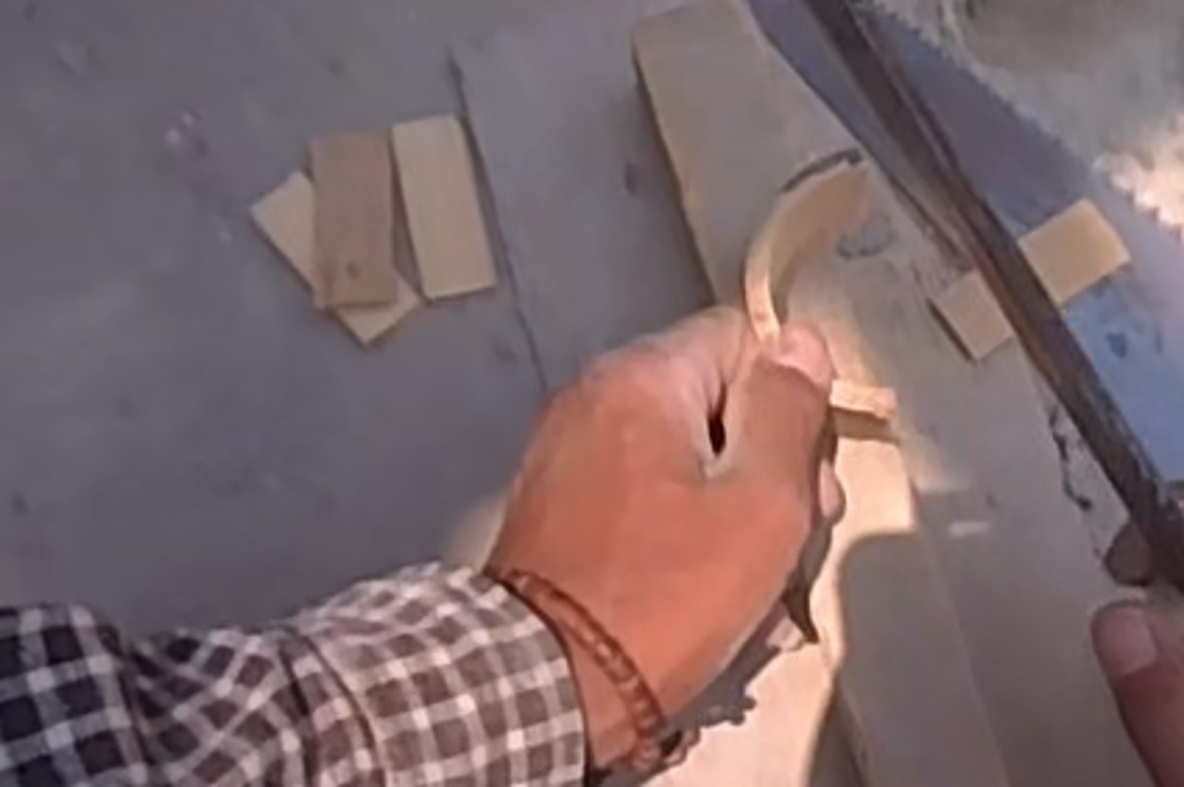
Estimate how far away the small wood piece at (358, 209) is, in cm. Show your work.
Edge pixels: (349, 132), (358, 307)
Actual size ≈ 5.9 cm
Size in pixels = √((358 - 349)² + (307 - 132)²) = 175 px
Focal length ≈ 1630 px
Depth = focal length × actual size / size in pixels = 1630 × 5.9 / 175 = 55.0 cm
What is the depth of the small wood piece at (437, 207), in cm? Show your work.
Edge pixels: (424, 118), (461, 294)
Actual size ≈ 6.1 cm
Size in pixels = √((461 - 424)² + (294 - 118)²) = 180 px
Depth = focal length × actual size / size in pixels = 1630 × 6.1 / 180 = 55.2 cm
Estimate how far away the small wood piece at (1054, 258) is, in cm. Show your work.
Edge pixels: (946, 332), (1112, 225)
Actual size ≈ 6.5 cm
Size in pixels = √((1112 - 946)² + (332 - 225)²) = 197 px
Depth = focal length × actual size / size in pixels = 1630 × 6.5 / 197 = 53.8 cm
